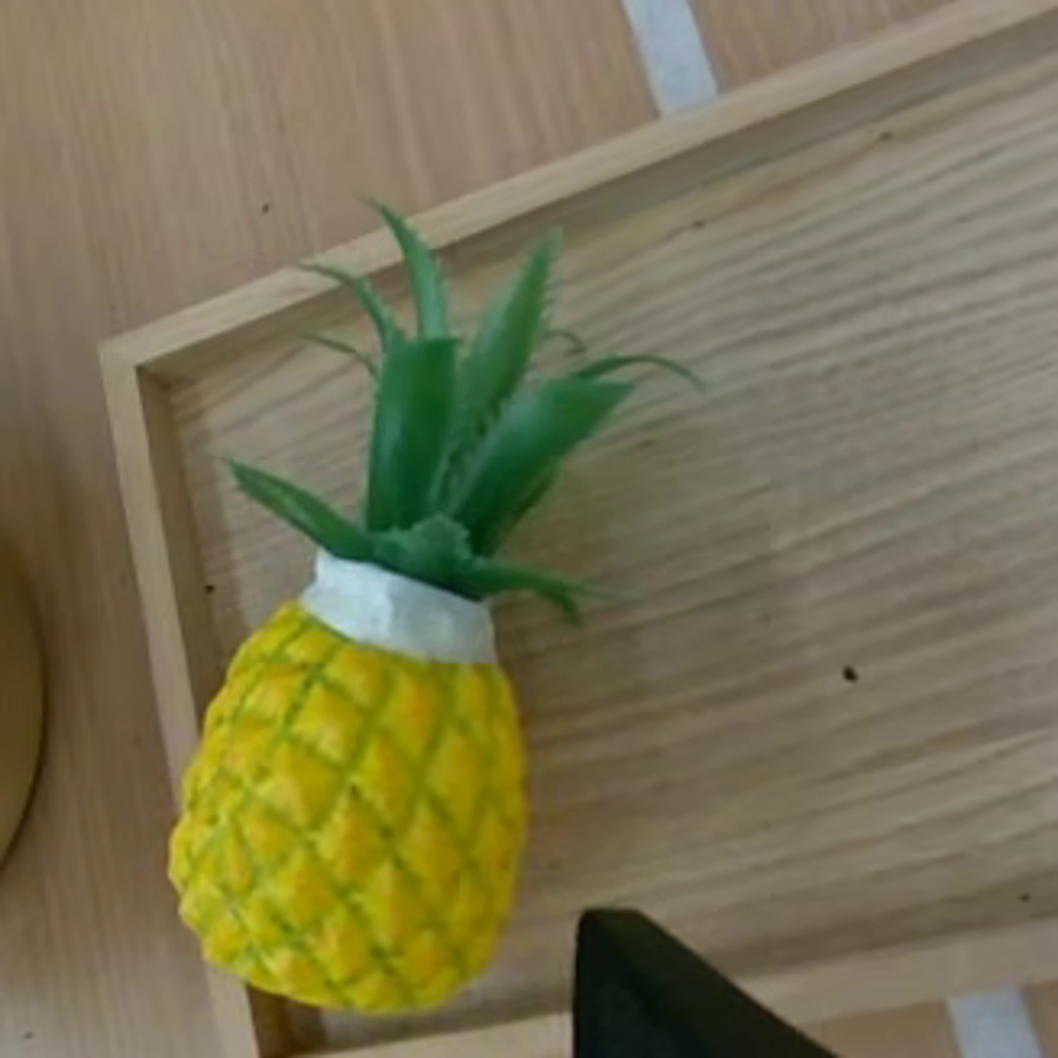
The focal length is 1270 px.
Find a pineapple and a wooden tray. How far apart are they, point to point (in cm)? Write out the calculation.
Pineapple: at (344, 852), depth ≈ 19.2 cm
Wooden tray: at (991, 674), depth ≈ 21.2 cm
Difference across the image ≈ 11.2 cm
Depth difference = 21.2 - 19.2 = 2.0 cm
Distance = √(difference across the image² + depth difference²) = √(11.2² + 2.0²) = 11.4 cm
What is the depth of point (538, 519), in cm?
24.6
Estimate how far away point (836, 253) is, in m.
0.231
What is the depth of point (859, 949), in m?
0.214
